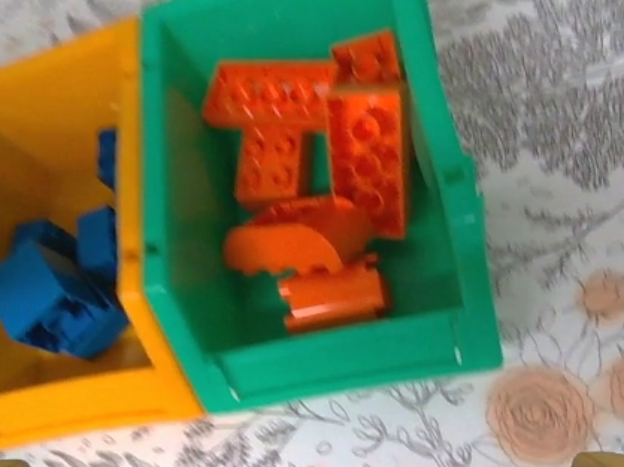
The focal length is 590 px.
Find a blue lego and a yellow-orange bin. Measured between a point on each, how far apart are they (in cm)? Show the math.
Blue lego: at (50, 308), depth ≈ 25.4 cm
Yellow-orange bin: at (11, 151), depth ≈ 32.6 cm
Difference in the image plane ≈ 9.8 cm
Depth difference = 32.6 − 25.4 = 7.2 cm
Straight-line distance = √(difference in the image plane² + depth difference²) = √(9.8² + 7.2²) = 12.2 cm
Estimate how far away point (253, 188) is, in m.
0.281
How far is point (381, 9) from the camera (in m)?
0.267
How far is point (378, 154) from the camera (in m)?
0.245
